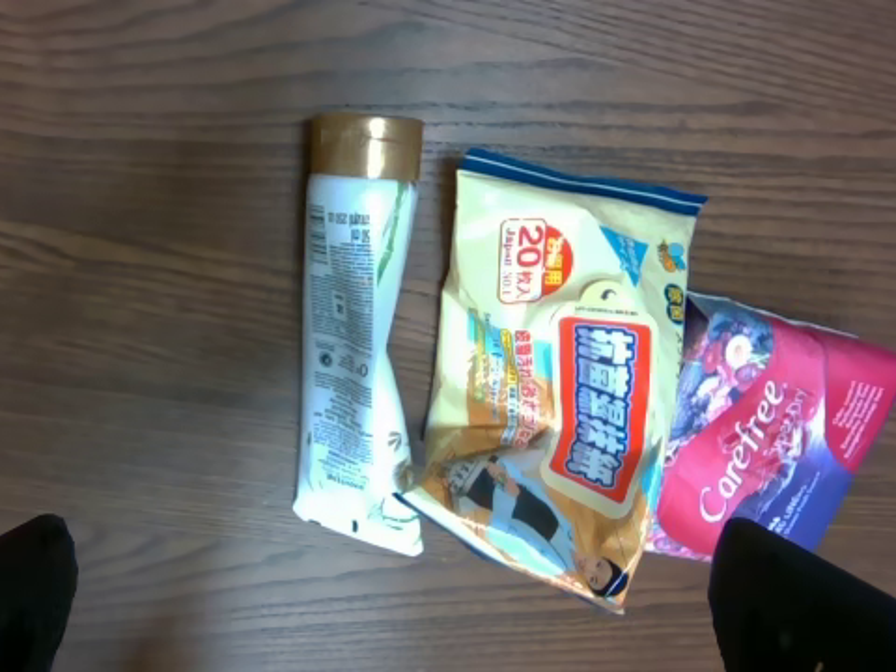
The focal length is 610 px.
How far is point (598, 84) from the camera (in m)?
0.293
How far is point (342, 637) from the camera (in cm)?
37.0
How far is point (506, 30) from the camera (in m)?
0.282
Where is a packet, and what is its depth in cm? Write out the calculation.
Position in the image: (560, 320)
Opposite edges: (521, 570), (583, 177)
Size in pixels = √((583 − 521)² + (570 − 177)²) = 398 px
Physical size ≈ 18.6 cm
Distance = focal length × physical size / size in pixels = 610 × 18.6 / 398 = 28.5 cm
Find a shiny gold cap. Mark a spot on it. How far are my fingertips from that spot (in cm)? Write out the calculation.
Where the fingertips would meet: at (376, 552), depth ≈ 9.5 cm
Shiny gold cap: at (366, 146), depth ≈ 24.6 cm
Ahead = object depth − fingertip depth = 24.6 − 9.5 = 15.1 cm
Right of the fingertips ≈ -0.5 cm
Down from the fingertips ≈ -11.1 cm
Straight-line distance = √(ahead² + right² + down²) = √(15.1² + (-0.5)² + (-11.1)²) = 18.7 cm
